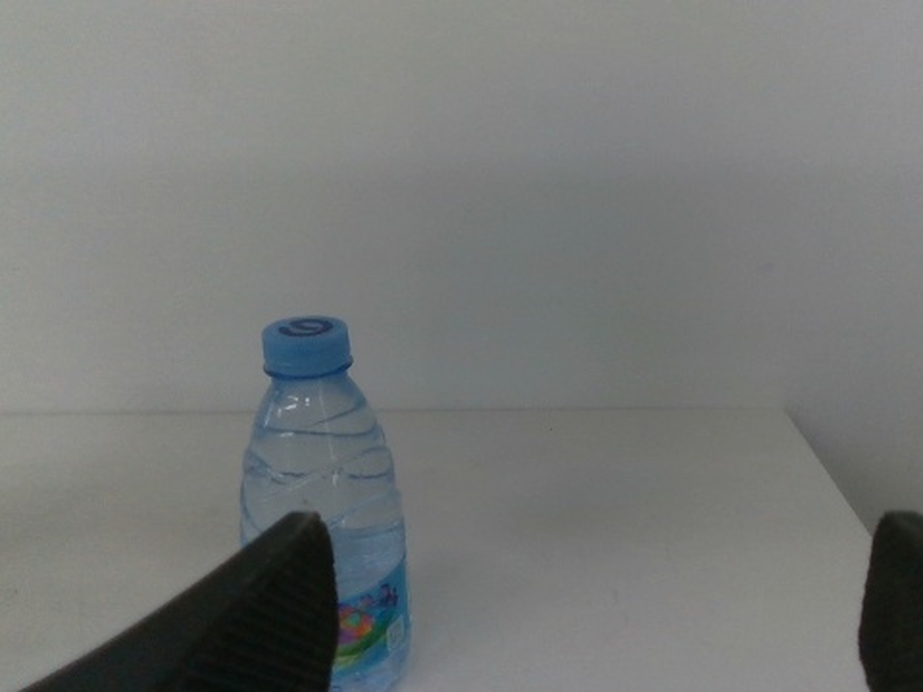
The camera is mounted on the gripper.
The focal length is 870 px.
Q1. Do we move right or left to line up with the bottle @ <318, 460>?
A1. Left.

Q2. Moving forward 0.09 meters along where it's aimed, does the hand stay short of the bottle @ <318, 460>?
A2. Yes.

